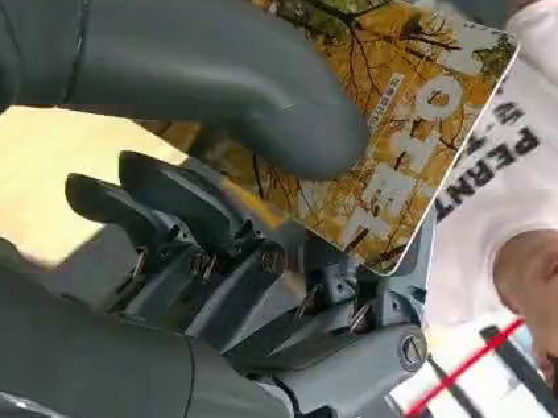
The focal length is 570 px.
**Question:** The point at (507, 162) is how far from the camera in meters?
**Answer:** 0.812 metres

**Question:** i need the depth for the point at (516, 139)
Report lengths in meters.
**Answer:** 0.808 metres

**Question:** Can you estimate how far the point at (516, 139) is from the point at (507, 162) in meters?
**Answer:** 0.037 metres

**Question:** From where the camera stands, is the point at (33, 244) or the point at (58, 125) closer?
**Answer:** The point at (58, 125)

